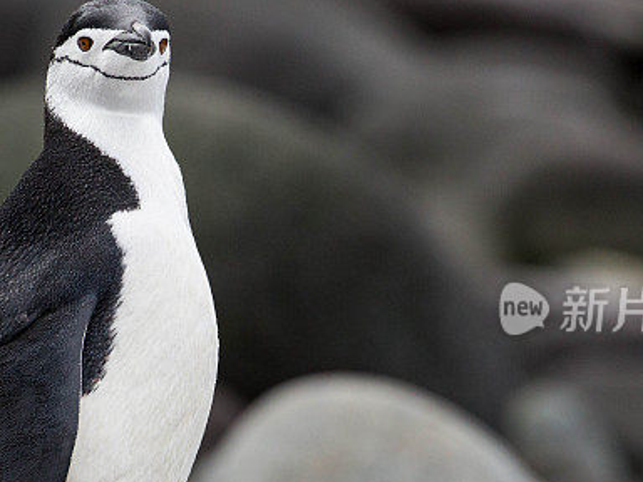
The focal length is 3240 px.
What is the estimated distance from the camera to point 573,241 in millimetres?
20264

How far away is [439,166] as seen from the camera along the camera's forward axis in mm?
21637

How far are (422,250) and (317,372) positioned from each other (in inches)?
29.7

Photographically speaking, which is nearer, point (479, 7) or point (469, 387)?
point (469, 387)

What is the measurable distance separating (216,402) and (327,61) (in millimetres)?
9973

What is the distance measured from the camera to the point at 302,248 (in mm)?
12469

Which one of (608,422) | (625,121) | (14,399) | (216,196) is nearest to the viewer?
(14,399)

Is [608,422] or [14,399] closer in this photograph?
[14,399]

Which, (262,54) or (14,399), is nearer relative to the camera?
(14,399)

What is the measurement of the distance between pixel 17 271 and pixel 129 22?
428 millimetres

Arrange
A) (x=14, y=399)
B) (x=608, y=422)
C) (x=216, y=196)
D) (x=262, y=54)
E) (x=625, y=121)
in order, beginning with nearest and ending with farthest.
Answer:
(x=14, y=399)
(x=216, y=196)
(x=608, y=422)
(x=262, y=54)
(x=625, y=121)

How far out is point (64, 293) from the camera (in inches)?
193

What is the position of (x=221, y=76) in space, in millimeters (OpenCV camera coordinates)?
(-621, -1028, 20204)

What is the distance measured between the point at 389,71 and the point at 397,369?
9815 millimetres

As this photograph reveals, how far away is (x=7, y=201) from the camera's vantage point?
5323mm

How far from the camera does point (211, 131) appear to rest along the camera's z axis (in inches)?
503

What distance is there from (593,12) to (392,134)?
241 inches

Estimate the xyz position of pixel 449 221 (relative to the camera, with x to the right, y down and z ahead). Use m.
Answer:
(0.81, -0.12, 20.63)

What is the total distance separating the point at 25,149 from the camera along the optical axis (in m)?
12.5

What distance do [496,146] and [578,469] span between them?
24.6 feet

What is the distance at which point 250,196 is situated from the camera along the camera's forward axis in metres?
12.4

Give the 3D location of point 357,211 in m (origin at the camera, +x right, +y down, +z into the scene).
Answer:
(0.14, -0.11, 12.69)

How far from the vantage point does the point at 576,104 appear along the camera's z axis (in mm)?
24851
